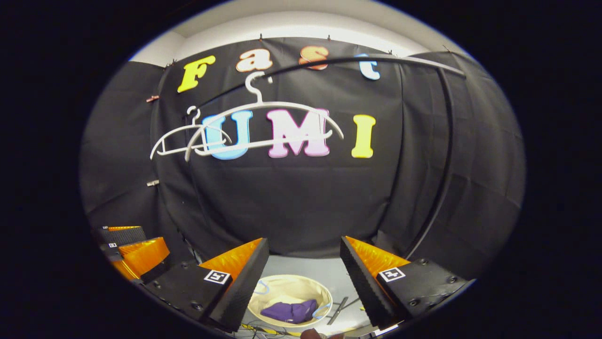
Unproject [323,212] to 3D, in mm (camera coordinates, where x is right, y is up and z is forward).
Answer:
(140, -297, 971)

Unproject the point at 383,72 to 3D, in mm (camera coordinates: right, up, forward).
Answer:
(610, 869, 770)

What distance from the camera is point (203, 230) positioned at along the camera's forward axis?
915mm

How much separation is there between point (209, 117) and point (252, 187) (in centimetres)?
56.0

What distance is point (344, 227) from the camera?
3.432ft

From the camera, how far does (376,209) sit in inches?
40.60

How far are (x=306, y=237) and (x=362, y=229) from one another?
46.3 cm

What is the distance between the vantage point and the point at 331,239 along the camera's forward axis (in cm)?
107.6

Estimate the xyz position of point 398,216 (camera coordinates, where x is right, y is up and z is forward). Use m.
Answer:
(0.730, -0.372, 0.946)

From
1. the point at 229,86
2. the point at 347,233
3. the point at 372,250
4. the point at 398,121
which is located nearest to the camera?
the point at 372,250

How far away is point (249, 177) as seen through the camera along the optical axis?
0.845m

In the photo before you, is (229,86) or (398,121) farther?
(398,121)

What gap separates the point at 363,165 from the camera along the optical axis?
0.904 m

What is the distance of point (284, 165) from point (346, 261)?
29.82 inches

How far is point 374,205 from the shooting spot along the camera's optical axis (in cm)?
100.7

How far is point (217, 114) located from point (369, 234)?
1.529 meters

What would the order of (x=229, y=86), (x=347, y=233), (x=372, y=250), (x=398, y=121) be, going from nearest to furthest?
(x=372, y=250) → (x=229, y=86) → (x=398, y=121) → (x=347, y=233)

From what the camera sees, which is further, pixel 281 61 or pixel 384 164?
pixel 384 164

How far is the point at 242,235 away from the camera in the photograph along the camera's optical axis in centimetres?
96.9

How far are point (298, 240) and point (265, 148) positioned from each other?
79.0cm

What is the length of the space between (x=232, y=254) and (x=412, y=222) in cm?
116.8

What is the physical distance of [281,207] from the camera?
3.030 feet

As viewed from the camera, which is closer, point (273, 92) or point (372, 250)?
point (372, 250)
